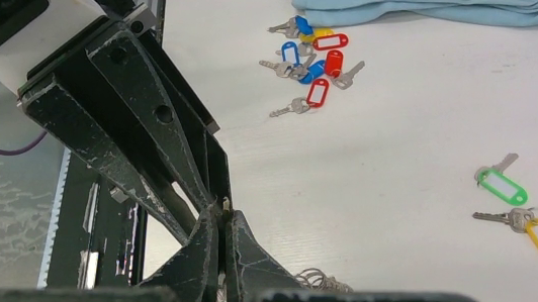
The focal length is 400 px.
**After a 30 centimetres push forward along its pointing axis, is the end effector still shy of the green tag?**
no

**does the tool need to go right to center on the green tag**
yes

